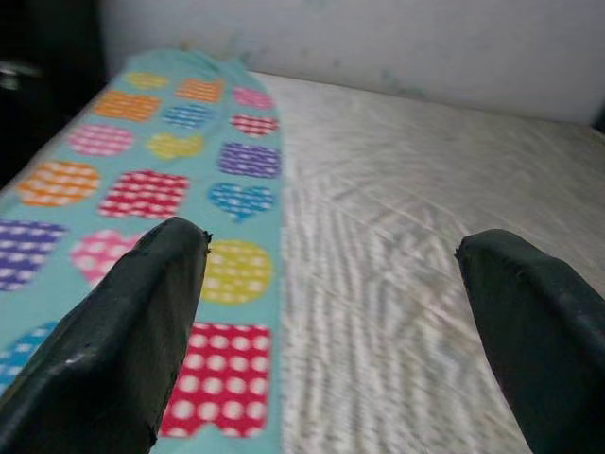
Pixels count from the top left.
<question>Is the distance from the camera to the spot at pixel [93, 271] smaller than the distance from the camera to the spot at pixel [386, 424]?</question>
<answer>no</answer>
<question>I need to know which is nearer the camera, the spot at pixel [258, 378] or the spot at pixel [486, 170].</question>
<answer>That's the spot at pixel [258, 378].</answer>
<question>Camera-wise, the spot at pixel [114, 127] or the spot at pixel [489, 171], which is closer?</question>
<answer>The spot at pixel [114, 127] sits closer.</answer>
<question>I want to know how far the spot at pixel [355, 169] is from the camera.</question>
<answer>The depth is 0.88 metres.</answer>
<question>Using depth, how far is the spot at pixel [93, 271] from the spot at pixel [386, 424]?</question>
<answer>~0.43 metres</answer>
